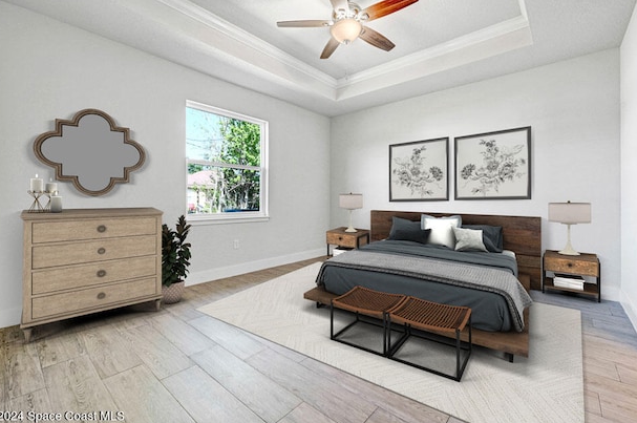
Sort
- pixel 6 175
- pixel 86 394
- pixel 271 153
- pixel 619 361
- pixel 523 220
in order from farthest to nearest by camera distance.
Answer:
pixel 271 153
pixel 523 220
pixel 6 175
pixel 619 361
pixel 86 394

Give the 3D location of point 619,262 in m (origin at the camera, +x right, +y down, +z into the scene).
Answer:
(3.31, 0.56, 3.20)

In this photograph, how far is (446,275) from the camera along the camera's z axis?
238 cm

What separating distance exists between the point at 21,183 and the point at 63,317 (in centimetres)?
126

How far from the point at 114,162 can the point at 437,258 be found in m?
3.55

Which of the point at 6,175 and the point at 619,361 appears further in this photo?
the point at 6,175

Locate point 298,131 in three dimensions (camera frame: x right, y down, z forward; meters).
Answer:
(-0.35, -1.41, 5.20)

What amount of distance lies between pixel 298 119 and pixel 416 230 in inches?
110

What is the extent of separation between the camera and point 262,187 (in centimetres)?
471

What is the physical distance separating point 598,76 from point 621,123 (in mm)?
643

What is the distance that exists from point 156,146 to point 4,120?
1.22 metres

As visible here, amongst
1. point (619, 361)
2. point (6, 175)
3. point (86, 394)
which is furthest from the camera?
point (6, 175)

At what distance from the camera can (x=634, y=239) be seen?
8.64ft

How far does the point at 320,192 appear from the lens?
18.7 feet

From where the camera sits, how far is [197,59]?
346 centimetres

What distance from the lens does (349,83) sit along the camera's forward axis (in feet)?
15.6

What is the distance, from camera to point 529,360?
201 centimetres

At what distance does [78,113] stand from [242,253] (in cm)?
250

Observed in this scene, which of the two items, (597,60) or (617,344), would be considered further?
(597,60)

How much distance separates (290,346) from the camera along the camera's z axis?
2216 millimetres

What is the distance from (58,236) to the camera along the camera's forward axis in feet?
7.85

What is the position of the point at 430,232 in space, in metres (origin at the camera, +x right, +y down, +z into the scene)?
(1.50, 0.28, 3.90)
